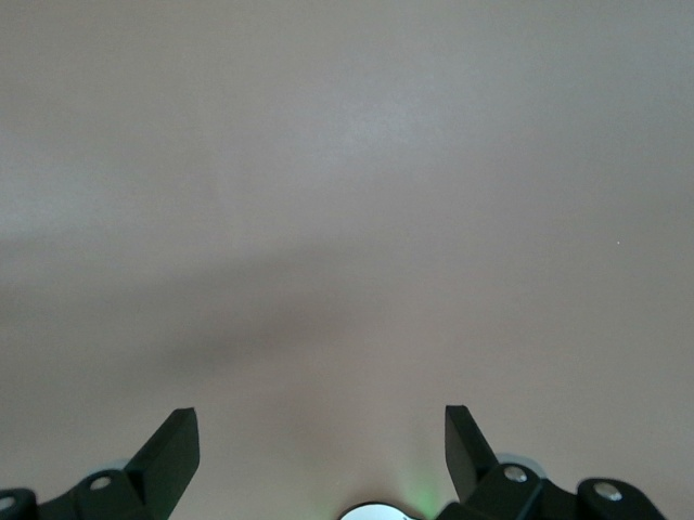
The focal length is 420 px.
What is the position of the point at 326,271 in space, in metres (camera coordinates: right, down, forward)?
(-0.035, 0.015, 0.640)

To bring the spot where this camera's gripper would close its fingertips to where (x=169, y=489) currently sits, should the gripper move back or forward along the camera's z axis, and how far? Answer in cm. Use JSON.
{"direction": "back", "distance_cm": 3.4}

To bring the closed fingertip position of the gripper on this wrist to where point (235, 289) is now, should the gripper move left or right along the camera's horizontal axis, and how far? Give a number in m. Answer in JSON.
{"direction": "left", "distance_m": 0.163}

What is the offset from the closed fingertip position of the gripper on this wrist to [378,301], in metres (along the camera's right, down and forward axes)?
(0.056, 0.002, 0.487)

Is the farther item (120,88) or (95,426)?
(95,426)

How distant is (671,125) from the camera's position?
0.611 m

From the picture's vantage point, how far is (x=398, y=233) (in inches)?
24.93

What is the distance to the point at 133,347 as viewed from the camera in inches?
25.59

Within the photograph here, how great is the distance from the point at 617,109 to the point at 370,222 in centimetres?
39.7

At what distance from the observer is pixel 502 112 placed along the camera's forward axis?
0.605 metres

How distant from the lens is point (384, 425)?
687 mm

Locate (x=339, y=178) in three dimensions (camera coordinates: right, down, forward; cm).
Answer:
(-1.4, -12.3, 61.7)

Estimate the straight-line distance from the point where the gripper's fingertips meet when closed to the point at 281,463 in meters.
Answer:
0.593

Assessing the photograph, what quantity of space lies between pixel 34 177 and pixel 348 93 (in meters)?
0.468

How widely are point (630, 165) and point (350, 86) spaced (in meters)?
0.433

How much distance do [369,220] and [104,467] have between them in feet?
1.780

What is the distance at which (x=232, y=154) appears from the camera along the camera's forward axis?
0.607m

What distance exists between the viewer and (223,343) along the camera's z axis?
655 mm

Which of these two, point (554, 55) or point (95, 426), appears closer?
point (554, 55)

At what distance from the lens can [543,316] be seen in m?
0.652

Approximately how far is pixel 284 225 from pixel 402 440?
400 millimetres

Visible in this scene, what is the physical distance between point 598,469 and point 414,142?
0.626 meters

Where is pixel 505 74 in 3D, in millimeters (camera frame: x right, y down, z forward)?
(223, -268, 596)

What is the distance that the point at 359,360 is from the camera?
66.6 cm
